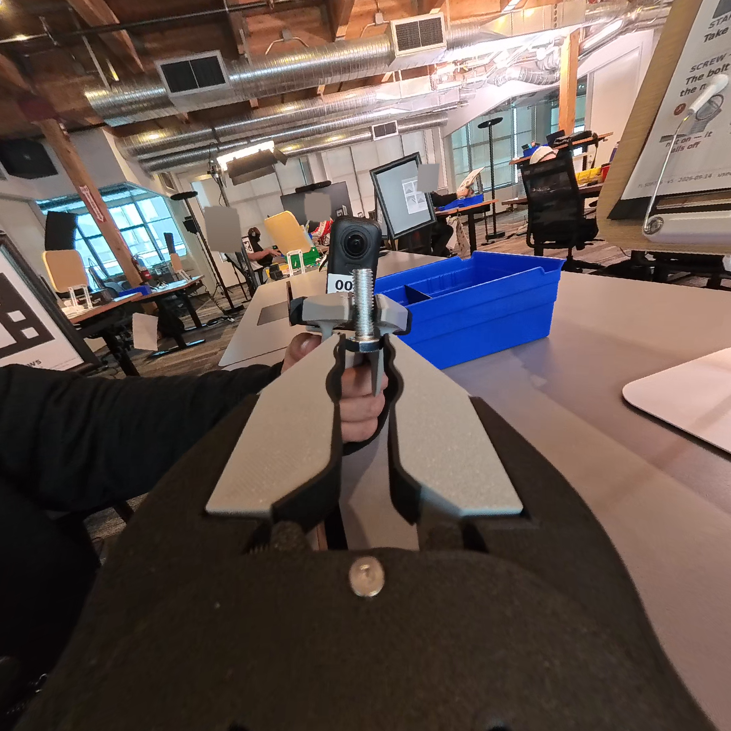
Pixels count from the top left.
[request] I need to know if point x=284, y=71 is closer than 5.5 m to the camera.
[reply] yes
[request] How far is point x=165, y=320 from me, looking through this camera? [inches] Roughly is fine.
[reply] ~162 in
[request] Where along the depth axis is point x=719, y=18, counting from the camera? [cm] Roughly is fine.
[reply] ~20 cm
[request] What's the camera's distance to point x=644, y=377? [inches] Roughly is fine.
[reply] ~12 in
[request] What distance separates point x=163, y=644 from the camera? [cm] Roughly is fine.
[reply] ~4 cm
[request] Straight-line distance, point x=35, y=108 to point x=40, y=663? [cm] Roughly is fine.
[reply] ~572 cm
